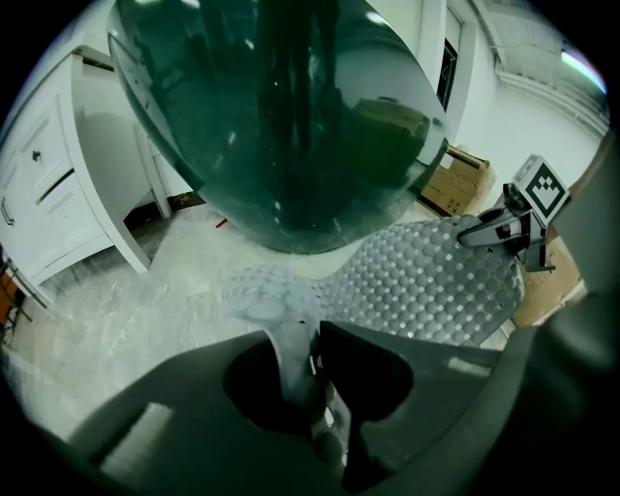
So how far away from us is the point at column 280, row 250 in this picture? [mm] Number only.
498
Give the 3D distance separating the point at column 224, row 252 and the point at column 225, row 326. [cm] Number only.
26.5
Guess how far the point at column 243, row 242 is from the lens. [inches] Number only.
20.2
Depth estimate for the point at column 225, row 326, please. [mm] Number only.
305
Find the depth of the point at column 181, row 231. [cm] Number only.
52.6
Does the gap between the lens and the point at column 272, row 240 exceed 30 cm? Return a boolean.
true
